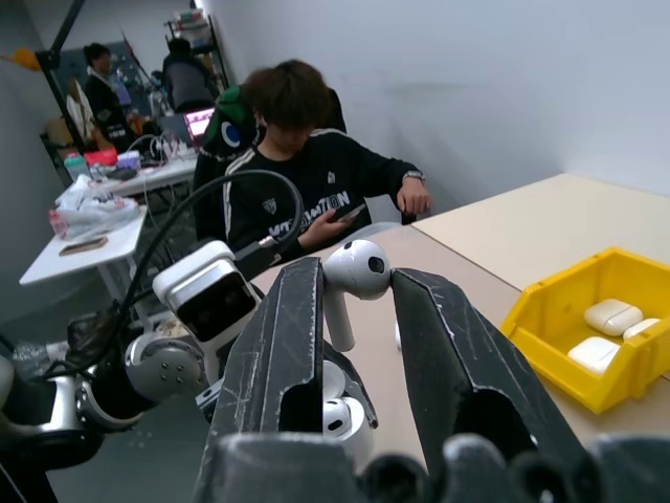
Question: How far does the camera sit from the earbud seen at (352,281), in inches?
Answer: 4.1 inches.

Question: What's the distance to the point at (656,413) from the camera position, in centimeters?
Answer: 35.0 centimeters.

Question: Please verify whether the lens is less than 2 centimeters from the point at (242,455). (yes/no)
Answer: No.

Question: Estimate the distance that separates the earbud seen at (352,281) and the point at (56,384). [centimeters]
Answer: 34.4 centimeters.

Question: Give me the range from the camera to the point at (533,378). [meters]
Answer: 0.063 meters.

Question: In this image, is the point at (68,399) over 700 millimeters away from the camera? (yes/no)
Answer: No.

